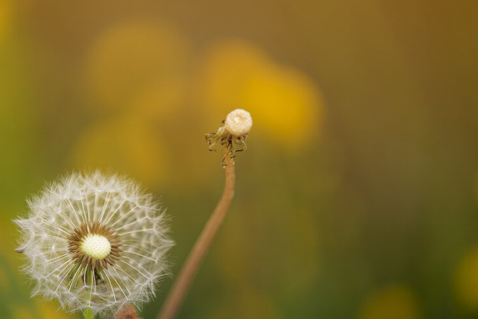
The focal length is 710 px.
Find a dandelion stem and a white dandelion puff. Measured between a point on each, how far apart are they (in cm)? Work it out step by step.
Dandelion stem: pixel (178, 292), depth ≈ 20.2 cm
White dandelion puff: pixel (95, 243), depth ≈ 19.0 cm
Offset across the image ≈ 2.7 cm
Depth offset = 20.2 - 19.0 = 1.2 cm
Total distance = sqrt(offset across the image^2 + depth offset^2) = sqrt(2.7^2 + 1.2^2) = 3.0 cm
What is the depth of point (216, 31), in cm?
24.3
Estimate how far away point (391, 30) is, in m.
0.247
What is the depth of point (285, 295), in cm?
25.7
